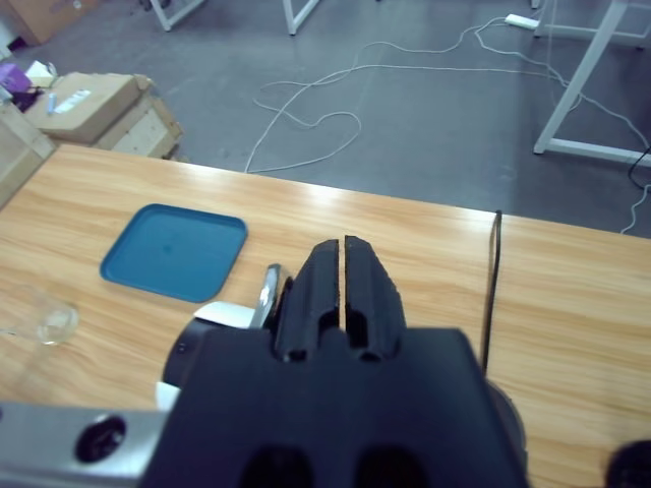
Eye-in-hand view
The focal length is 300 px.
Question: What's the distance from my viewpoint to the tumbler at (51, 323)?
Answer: Roughly 48.4 cm.

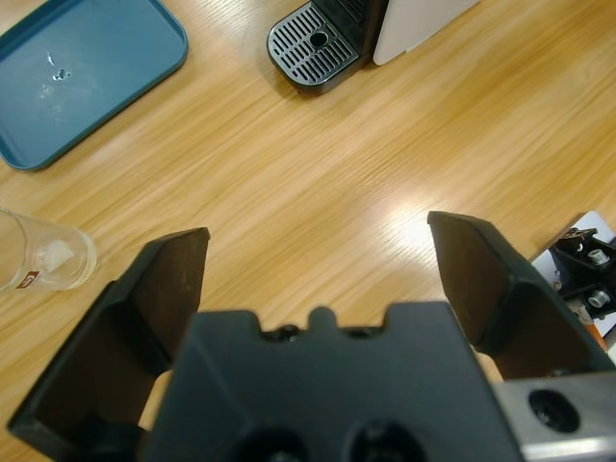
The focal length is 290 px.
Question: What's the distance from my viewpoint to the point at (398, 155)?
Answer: Roughly 32.1 cm.

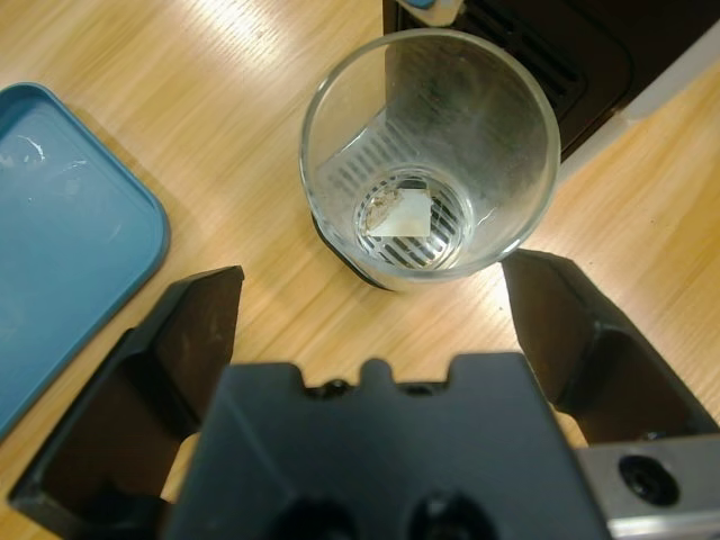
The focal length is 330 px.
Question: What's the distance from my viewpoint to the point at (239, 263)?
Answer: Roughly 20.3 cm.

